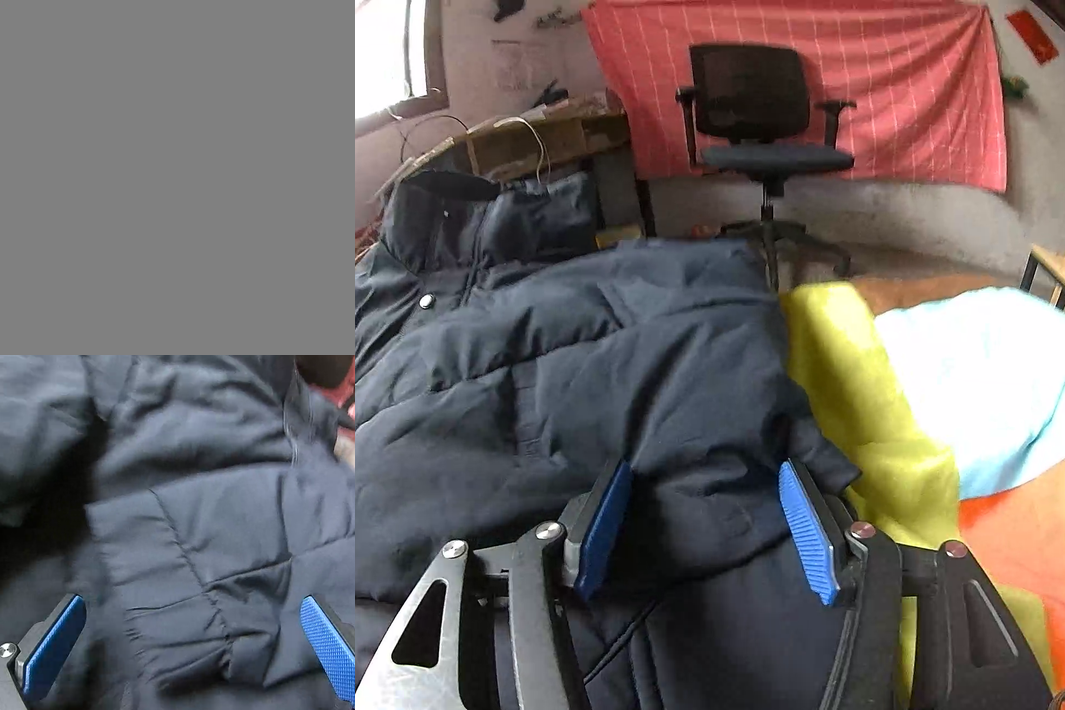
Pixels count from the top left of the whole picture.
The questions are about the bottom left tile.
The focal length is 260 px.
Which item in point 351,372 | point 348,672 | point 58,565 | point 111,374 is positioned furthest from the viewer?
point 351,372

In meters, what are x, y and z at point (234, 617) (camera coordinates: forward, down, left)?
(0.123, 0.044, -0.029)

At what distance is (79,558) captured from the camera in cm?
14.7

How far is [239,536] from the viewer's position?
0.490 ft

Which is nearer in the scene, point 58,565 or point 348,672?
point 348,672

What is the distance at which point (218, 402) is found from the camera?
8.45 inches

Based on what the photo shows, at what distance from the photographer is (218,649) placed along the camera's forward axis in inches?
4.46

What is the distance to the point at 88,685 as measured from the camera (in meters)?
0.11

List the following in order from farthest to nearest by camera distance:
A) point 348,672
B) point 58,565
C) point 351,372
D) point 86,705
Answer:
point 351,372 → point 58,565 → point 86,705 → point 348,672

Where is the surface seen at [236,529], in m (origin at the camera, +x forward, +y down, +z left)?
(0.151, -0.002, -0.036)

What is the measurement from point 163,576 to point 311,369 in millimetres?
1559

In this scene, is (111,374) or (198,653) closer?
(198,653)

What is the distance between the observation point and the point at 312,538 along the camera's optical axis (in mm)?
160

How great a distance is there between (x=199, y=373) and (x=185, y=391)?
3.4cm

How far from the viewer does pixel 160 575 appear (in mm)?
138

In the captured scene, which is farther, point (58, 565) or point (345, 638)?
point (58, 565)

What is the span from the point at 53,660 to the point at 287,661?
116mm

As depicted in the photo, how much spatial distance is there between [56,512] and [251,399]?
217mm

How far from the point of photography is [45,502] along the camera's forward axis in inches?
5.96

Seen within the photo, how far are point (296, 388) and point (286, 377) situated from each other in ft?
0.10

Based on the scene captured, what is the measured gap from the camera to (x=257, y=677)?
116mm

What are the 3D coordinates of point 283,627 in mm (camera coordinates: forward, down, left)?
(130, 55, -60)
